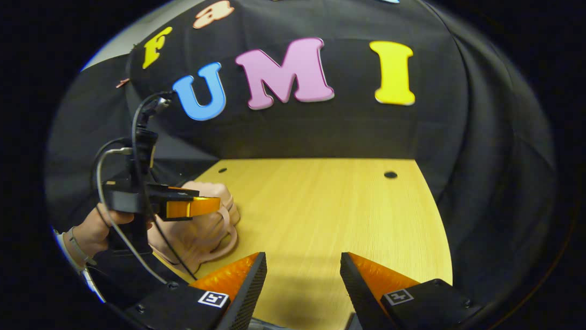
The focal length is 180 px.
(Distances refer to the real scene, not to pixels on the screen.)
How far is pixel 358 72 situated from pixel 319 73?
0.14m

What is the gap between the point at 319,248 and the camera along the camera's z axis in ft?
1.28

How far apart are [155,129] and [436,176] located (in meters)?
1.65

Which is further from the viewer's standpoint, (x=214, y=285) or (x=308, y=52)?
(x=308, y=52)

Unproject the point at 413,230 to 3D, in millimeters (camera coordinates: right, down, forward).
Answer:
(333, 197, 359)

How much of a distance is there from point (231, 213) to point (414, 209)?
1.922 feet

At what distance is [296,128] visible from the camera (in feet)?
2.40

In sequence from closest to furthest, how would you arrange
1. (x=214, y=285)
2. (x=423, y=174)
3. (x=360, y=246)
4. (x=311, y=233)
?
(x=214, y=285), (x=360, y=246), (x=311, y=233), (x=423, y=174)

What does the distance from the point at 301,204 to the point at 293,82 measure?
514 millimetres

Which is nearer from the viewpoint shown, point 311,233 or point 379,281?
point 379,281

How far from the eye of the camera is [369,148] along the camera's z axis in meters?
0.69

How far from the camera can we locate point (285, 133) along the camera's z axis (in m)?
0.77

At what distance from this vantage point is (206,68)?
1.997 feet

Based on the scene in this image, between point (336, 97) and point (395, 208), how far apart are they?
487 millimetres

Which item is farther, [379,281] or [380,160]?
[380,160]

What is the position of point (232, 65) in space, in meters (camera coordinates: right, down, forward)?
(-0.260, -0.494, 0.593)

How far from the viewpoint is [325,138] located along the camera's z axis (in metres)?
0.73

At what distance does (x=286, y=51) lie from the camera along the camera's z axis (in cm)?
51.9

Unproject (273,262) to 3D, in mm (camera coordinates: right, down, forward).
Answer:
(-51, 278, 371)

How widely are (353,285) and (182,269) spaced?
45.4cm

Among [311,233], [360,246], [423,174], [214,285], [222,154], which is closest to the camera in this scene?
[214,285]

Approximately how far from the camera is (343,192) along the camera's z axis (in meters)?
0.58

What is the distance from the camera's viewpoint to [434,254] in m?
0.27
